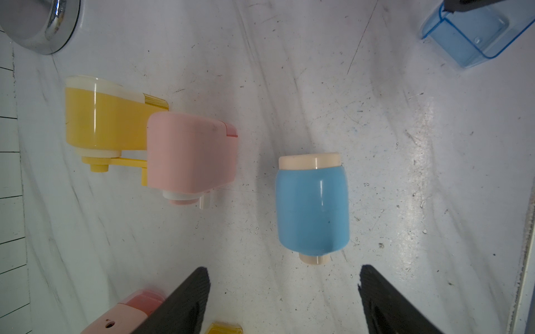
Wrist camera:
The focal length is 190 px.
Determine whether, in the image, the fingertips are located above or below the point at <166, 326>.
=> above
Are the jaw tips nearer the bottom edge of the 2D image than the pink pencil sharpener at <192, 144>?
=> yes
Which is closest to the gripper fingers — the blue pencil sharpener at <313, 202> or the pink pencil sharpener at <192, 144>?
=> blue pencil sharpener
